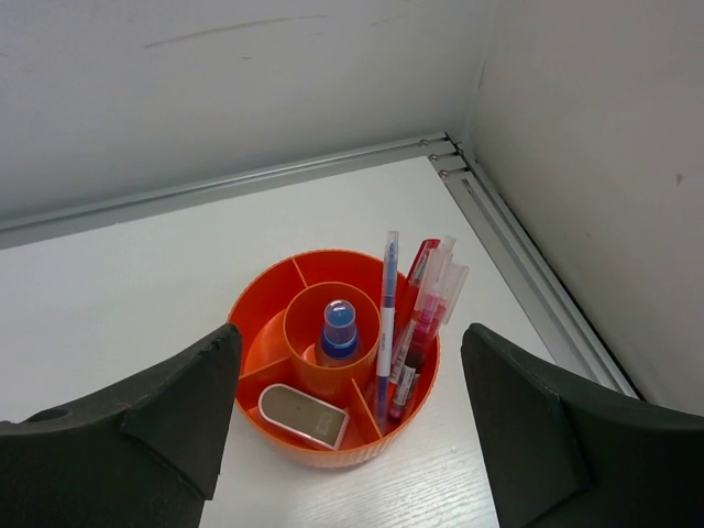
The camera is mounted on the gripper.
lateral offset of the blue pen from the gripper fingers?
27 mm to the right, roughly.

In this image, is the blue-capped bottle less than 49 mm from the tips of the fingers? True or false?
false

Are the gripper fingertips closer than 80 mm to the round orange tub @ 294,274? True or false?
false

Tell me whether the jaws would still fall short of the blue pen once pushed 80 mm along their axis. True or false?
true

